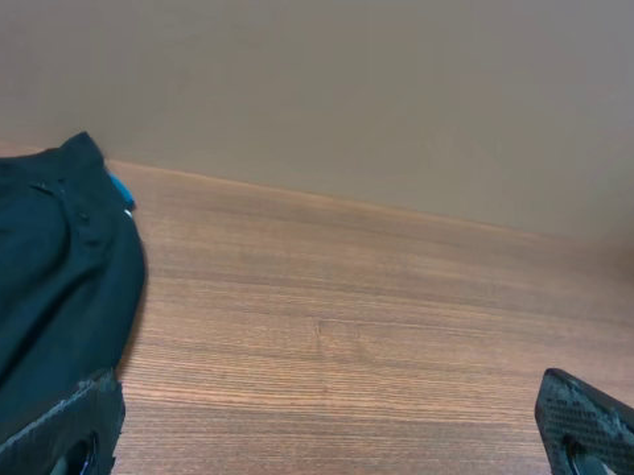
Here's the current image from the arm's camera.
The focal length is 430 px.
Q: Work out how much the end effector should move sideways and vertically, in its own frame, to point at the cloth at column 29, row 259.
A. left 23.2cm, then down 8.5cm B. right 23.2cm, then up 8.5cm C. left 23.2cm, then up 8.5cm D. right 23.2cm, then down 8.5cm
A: A.
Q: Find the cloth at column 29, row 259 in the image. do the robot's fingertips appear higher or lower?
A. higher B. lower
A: B.
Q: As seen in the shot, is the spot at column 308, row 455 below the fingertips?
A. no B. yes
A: B.
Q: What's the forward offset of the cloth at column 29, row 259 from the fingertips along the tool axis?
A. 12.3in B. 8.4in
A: B.
